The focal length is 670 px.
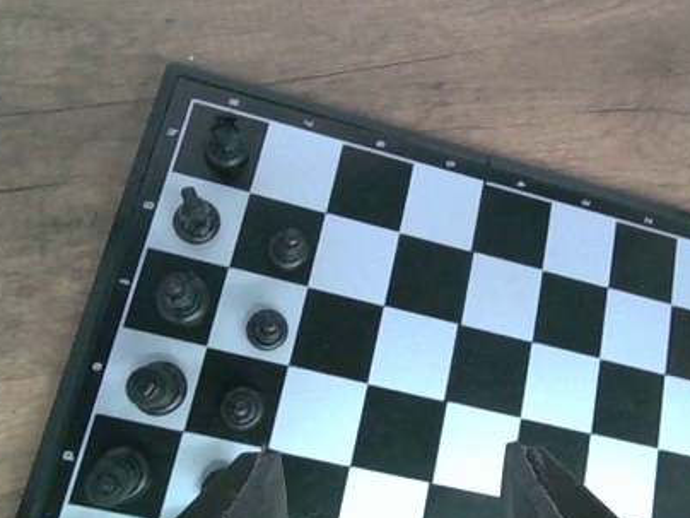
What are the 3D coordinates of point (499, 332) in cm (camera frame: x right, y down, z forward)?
(6.4, 3.1, 27.6)

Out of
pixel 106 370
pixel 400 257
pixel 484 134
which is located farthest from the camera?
pixel 484 134

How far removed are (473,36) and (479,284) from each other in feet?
0.420

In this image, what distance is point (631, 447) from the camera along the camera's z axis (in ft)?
0.897

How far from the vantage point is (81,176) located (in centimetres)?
28.1

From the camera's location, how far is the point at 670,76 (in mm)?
336

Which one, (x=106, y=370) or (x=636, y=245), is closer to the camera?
(x=106, y=370)

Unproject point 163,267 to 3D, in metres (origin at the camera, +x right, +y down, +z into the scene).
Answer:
(-0.069, 0.003, 0.261)

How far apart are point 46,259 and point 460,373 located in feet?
0.560

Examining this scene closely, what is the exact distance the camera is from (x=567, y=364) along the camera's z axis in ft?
0.909

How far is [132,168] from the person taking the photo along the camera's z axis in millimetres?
269

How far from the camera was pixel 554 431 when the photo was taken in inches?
10.63

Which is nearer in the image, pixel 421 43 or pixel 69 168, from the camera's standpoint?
pixel 69 168

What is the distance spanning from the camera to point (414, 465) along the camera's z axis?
25.9 cm

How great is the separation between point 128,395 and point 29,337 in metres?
0.055

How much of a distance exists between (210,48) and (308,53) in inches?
1.71

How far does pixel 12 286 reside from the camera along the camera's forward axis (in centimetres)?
26.8

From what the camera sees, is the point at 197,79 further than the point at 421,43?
No

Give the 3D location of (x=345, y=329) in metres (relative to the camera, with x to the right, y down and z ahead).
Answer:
(0.001, 0.028, 0.267)

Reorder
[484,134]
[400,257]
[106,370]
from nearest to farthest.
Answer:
[106,370]
[400,257]
[484,134]

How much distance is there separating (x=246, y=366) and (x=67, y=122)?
128 mm

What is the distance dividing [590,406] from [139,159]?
0.209 meters

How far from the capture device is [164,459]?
247 millimetres
